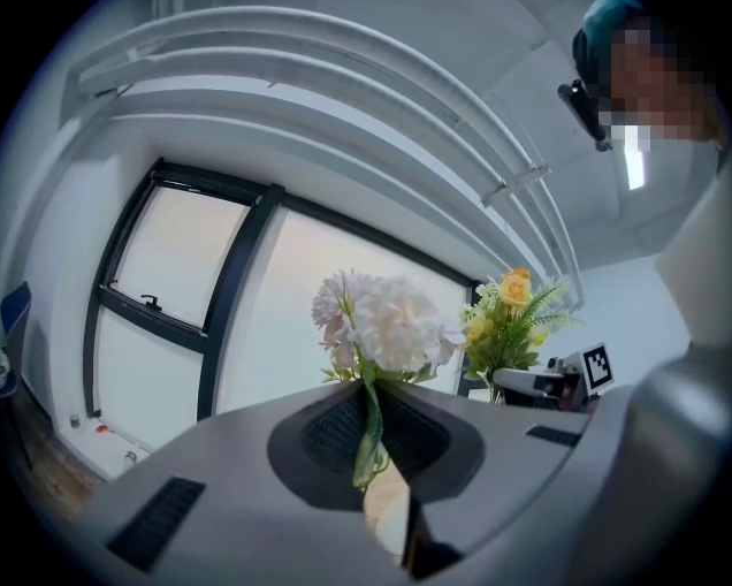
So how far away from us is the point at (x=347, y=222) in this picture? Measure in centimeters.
approx. 98.2 cm
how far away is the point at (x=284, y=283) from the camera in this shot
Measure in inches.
approx. 33.7 in
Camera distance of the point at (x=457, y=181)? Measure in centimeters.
approx. 79.4 cm
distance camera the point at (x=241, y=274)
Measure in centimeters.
approx. 69.6 cm
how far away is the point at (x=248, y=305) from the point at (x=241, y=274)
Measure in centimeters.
approx. 16.5 cm
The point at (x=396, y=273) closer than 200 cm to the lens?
yes
